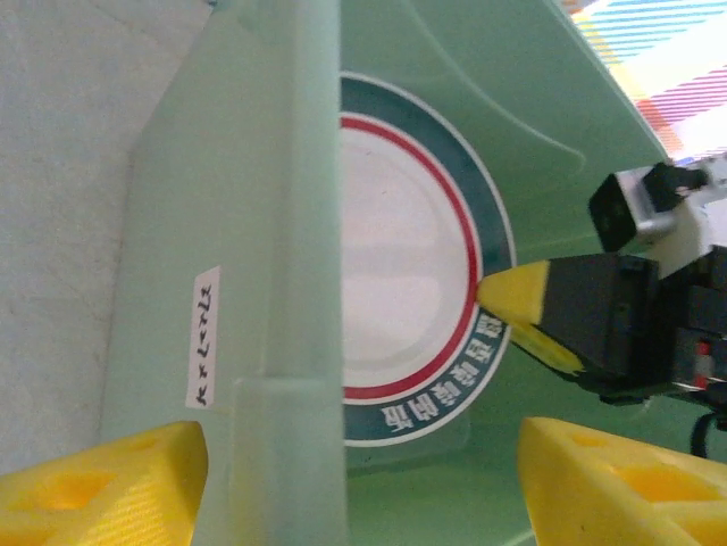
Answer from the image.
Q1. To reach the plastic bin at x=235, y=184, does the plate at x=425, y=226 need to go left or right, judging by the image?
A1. left

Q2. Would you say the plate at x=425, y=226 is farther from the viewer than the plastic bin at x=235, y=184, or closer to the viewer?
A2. farther

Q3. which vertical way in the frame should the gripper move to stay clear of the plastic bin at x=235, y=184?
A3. down

